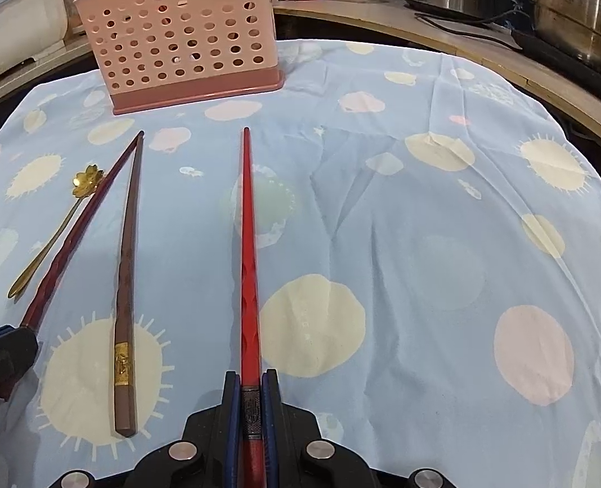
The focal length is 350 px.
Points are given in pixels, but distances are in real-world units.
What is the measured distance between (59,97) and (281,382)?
1.558ft

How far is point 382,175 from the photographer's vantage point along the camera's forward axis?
0.207 metres

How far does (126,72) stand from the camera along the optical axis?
0.297 metres

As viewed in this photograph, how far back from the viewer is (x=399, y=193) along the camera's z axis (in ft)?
0.640

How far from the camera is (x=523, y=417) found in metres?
0.106

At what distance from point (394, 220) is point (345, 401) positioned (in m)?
0.100

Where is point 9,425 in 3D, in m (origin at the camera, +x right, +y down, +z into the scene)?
(-0.129, 0.077, 0.099)

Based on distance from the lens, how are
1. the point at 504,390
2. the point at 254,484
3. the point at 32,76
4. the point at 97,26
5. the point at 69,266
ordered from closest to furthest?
1. the point at 254,484
2. the point at 504,390
3. the point at 69,266
4. the point at 97,26
5. the point at 32,76

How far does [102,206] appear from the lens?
0.204 metres

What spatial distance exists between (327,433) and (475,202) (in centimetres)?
15.5

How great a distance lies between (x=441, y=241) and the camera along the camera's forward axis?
170 mm

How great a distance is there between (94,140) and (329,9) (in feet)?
1.880

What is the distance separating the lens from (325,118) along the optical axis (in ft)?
0.870

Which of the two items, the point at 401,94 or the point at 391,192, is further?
the point at 401,94

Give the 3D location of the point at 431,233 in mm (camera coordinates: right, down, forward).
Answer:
(68, -7, 174)

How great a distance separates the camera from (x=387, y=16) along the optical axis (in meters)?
0.576

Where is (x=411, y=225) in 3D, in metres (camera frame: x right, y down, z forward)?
(0.058, -0.011, 0.178)

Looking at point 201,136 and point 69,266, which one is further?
point 201,136

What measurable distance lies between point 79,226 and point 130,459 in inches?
5.92

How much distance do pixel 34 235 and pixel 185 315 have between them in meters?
0.146

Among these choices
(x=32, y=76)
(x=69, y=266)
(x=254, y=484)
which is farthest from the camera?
(x=32, y=76)

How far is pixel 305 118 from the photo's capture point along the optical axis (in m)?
0.266

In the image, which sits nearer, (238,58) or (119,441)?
(119,441)
